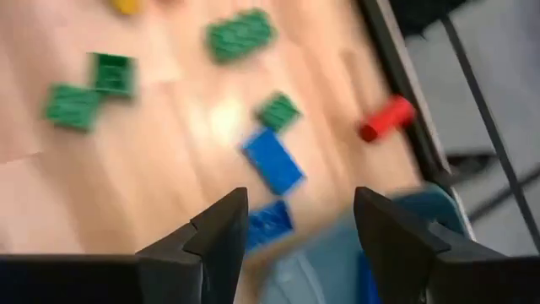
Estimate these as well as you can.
Turn the image a quarter turn counterclockwise. Which of the blue block at <271, 160> or the green block at <72, 108> would then be further left?
[A] the green block
[B] the blue block
[A] the green block
Starting your eye at the blue block at <271, 160> in the image and moving it to the green block at <72, 108>, does your gaze move left or right?
[A] right
[B] left
[B] left
Which way would you flick the blue block at <271, 160>, right or left from the camera's view, to shrink its gap to the green block at <72, 108>?
[A] right
[B] left
[B] left
Cropping slivers off the image's lower edge, which object is lost sooner, the blue block at <271, 160> or the green block at <72, 108>?
[A] the green block
[B] the blue block
[B] the blue block
